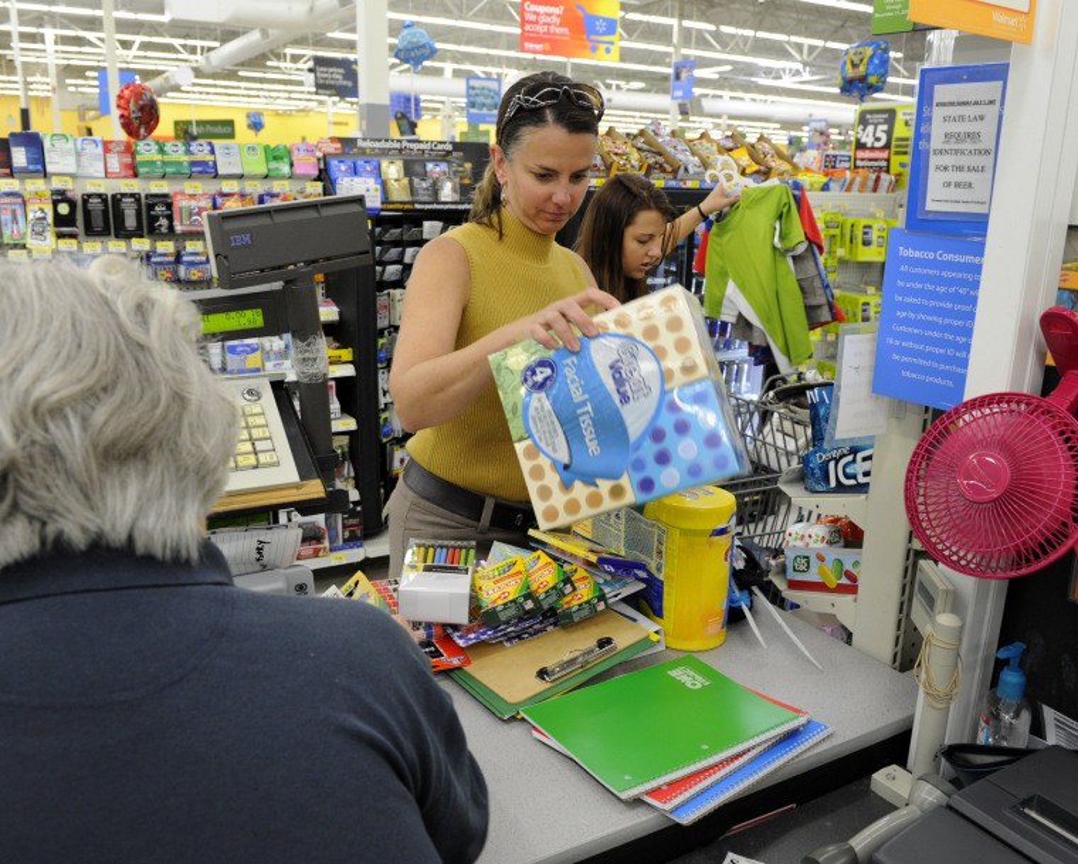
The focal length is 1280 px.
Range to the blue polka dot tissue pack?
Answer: Maybe 1.34 meters.
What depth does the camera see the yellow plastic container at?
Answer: The depth is 1.63 meters.
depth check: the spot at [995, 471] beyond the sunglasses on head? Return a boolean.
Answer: false
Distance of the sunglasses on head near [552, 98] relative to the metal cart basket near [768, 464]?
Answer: Around 0.96 meters, point to point.
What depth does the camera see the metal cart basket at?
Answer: Estimated at 2.33 meters.
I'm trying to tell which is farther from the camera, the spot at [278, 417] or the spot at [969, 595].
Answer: The farther one is the spot at [278, 417].
